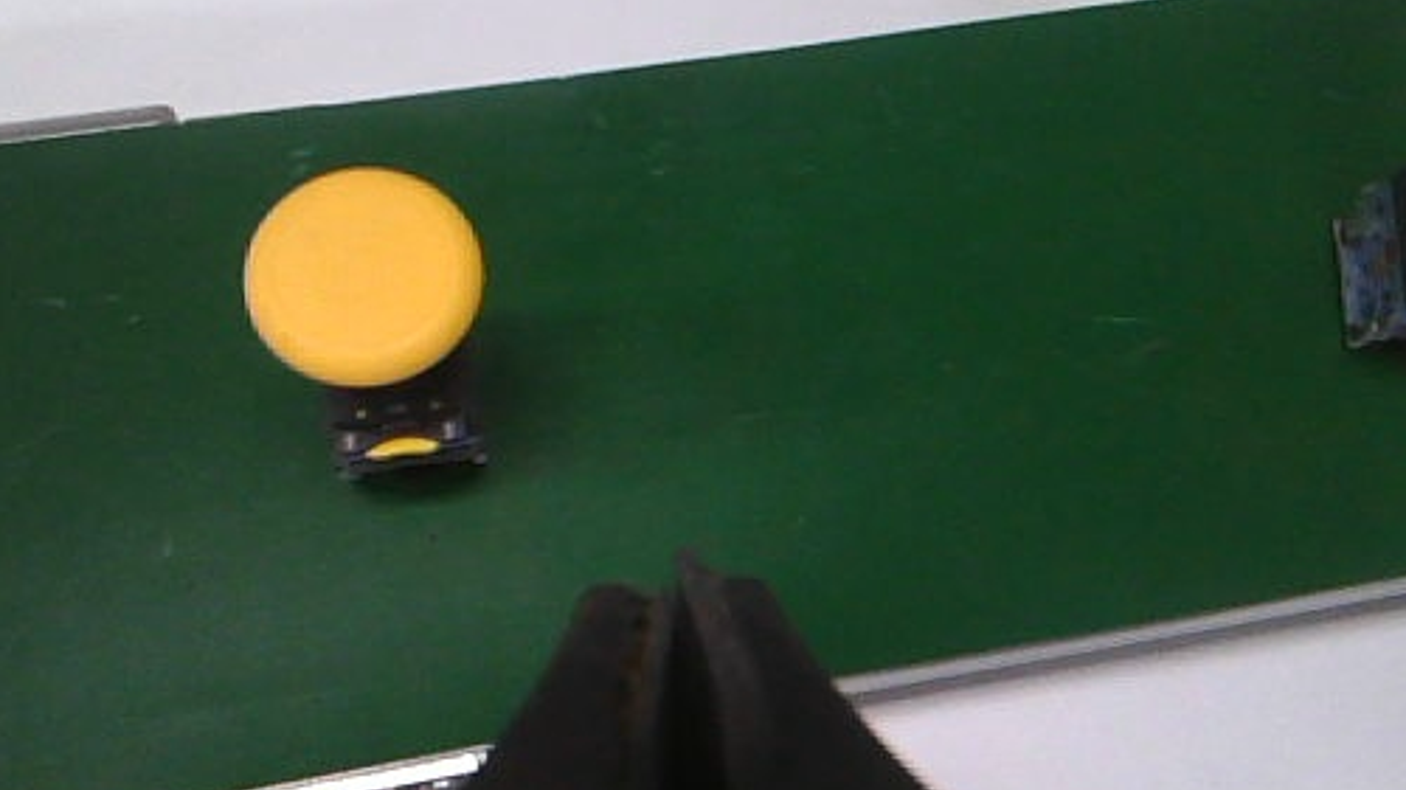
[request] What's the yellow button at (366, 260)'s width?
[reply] Approximately 3.9 cm.
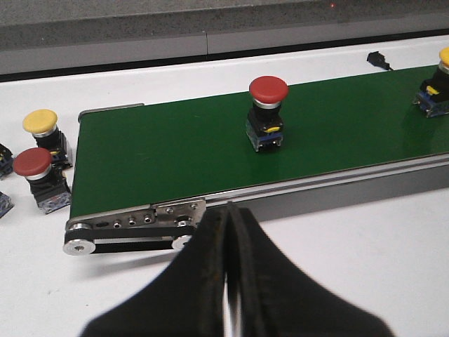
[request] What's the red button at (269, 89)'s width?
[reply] Approximately 3.6 cm.
